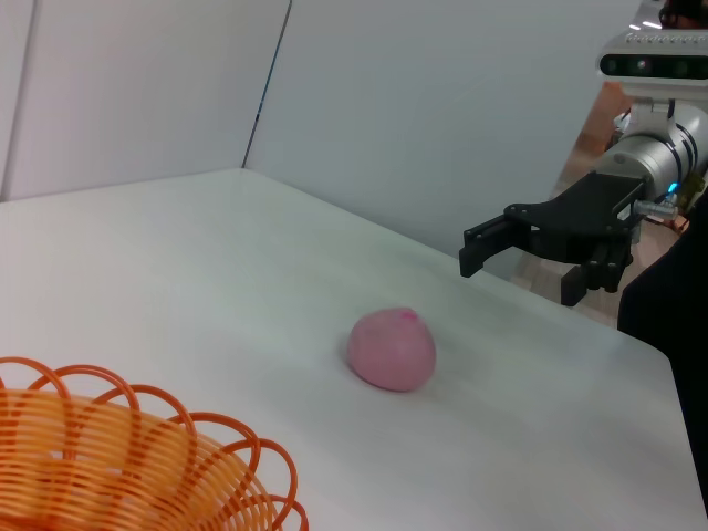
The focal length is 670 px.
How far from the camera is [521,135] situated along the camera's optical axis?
0.81 m

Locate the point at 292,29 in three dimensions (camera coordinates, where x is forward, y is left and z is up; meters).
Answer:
(0.839, 0.067, 0.297)

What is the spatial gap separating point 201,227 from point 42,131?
158 mm

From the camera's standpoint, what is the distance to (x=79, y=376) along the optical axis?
0.37 m

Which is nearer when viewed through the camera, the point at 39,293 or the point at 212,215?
the point at 39,293

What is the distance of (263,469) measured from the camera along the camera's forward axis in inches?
13.89

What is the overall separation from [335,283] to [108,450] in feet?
1.14

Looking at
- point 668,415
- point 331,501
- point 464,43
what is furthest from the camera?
point 464,43

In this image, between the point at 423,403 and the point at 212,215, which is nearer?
the point at 423,403

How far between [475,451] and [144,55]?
1.495ft

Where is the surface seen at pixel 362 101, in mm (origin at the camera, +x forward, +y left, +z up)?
(843, -19, 210)

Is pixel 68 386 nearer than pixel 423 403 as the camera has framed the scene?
Yes

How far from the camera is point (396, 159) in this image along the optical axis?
85.3cm

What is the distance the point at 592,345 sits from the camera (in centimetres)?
70.5

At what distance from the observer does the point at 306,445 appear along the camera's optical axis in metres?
0.38

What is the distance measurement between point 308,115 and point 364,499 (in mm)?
601

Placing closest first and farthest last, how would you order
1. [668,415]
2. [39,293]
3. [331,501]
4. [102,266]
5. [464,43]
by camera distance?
[331,501] → [39,293] → [102,266] → [668,415] → [464,43]

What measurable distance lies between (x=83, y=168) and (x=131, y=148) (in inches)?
2.50

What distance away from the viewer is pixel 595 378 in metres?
0.62

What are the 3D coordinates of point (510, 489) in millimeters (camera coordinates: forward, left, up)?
(411, -99, -134)

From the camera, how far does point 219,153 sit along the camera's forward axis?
32.55 inches

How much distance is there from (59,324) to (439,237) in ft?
1.79

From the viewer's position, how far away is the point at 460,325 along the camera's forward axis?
2.074 feet
